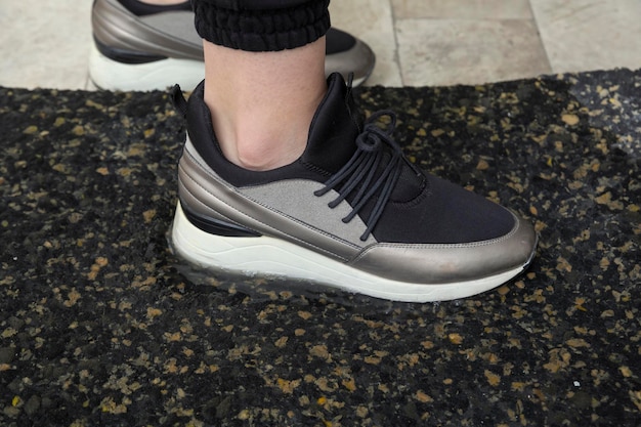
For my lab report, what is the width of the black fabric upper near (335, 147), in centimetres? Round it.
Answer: 9
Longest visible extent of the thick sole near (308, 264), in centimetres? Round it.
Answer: 27
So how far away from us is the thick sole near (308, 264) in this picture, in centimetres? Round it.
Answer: 86
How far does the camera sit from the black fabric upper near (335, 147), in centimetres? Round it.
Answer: 81
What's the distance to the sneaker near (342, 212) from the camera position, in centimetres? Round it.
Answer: 82
